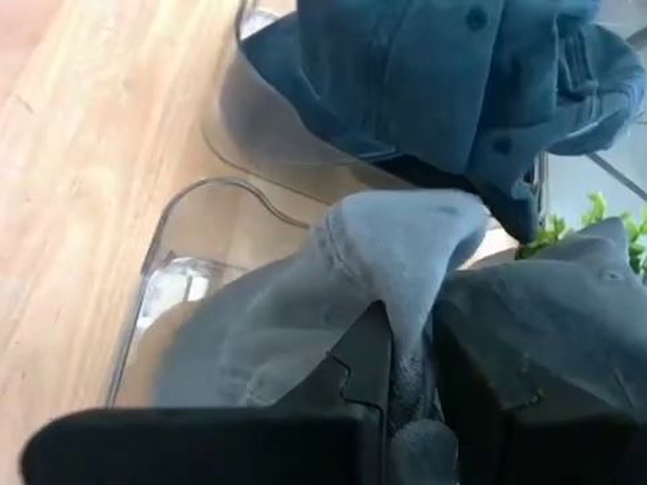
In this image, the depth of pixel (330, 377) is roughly 0.07 meters.
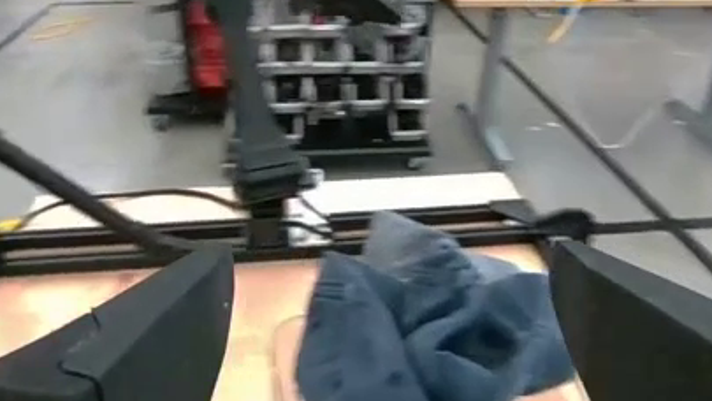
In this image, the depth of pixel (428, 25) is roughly 2.26 meters.
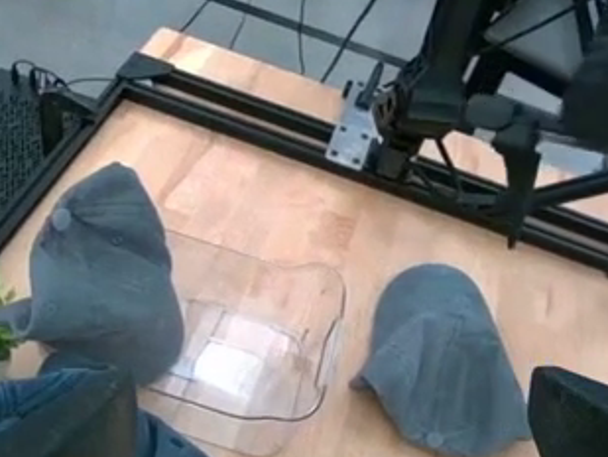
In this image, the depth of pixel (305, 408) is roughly 0.62 meters.
